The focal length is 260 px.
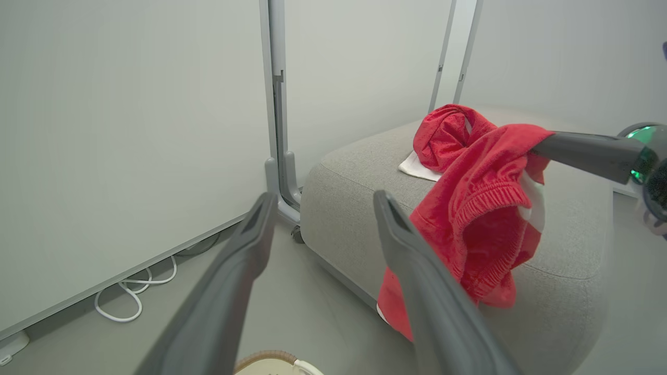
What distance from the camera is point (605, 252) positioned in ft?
1.12

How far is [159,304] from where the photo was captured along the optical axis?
2.017ft

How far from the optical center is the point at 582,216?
1.262ft

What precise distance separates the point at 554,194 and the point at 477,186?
372mm

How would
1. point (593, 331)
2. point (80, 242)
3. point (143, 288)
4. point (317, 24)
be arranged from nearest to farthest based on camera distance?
point (593, 331), point (80, 242), point (143, 288), point (317, 24)

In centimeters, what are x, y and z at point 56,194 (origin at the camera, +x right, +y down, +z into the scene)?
(-53.2, 2.9, 45.9)

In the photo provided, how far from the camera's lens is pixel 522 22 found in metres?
1.09

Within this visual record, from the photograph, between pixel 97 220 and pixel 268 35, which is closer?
pixel 97 220

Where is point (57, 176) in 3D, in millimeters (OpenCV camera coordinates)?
(-522, -6, 453)

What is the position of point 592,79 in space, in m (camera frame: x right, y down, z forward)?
(1.060, -0.411, 0.987)

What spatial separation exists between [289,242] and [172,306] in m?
0.35

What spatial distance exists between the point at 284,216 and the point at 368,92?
2.011 ft

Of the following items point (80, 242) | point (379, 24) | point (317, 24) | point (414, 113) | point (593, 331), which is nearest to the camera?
point (593, 331)

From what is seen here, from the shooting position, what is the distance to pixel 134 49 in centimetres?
47.7

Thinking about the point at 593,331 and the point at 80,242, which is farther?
the point at 80,242

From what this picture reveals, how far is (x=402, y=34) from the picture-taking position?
1066 millimetres

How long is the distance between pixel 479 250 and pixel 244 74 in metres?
0.67

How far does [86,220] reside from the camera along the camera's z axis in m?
0.51

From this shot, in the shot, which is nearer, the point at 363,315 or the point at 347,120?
the point at 363,315

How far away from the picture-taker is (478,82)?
1.32 m

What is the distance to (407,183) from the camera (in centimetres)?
46.7

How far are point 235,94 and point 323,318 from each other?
60.9 centimetres

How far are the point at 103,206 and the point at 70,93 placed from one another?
235 millimetres
